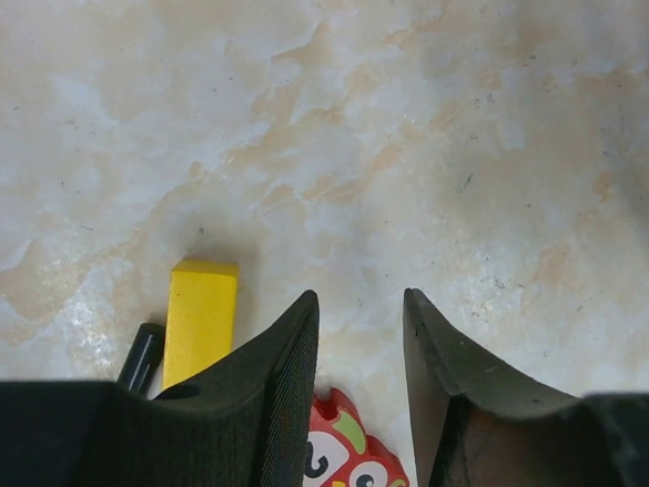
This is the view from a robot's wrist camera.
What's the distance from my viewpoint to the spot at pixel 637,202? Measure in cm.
23.1

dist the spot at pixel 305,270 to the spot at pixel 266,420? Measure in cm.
15.1

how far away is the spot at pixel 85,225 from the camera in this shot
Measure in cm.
20.3

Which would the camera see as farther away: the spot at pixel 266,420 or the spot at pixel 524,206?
spot at pixel 524,206

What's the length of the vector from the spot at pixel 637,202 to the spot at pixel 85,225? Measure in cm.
25.8

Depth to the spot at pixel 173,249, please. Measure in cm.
20.9

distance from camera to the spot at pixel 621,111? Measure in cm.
22.4

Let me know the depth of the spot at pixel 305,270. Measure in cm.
21.6

